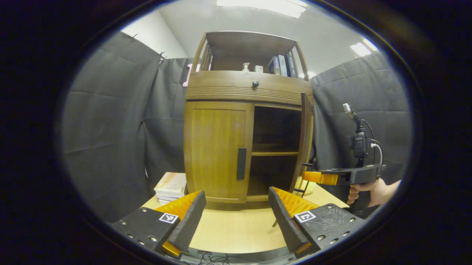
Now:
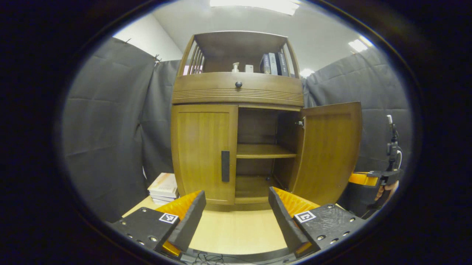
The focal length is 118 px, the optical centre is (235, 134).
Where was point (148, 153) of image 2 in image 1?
[151, 151]
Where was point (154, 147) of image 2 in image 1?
[158, 145]
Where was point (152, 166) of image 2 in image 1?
[155, 166]
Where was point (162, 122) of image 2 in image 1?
[167, 120]
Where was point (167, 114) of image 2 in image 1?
[173, 112]
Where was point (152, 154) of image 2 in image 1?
[156, 153]
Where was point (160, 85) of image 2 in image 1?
[166, 83]
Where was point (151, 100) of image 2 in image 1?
[156, 97]
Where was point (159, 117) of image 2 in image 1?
[164, 114]
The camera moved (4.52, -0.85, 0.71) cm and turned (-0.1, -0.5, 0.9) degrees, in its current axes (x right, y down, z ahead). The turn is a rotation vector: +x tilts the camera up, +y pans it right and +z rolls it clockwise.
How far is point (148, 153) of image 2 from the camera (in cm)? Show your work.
Match in image 1: (151, 151)
Lens distortion: too large to triangulate
Depth by eye ≈ 66.4 cm
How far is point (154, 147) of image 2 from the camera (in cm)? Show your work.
Match in image 1: (158, 145)
Lens distortion: too large to triangulate
Depth by eye ≈ 68.2 cm
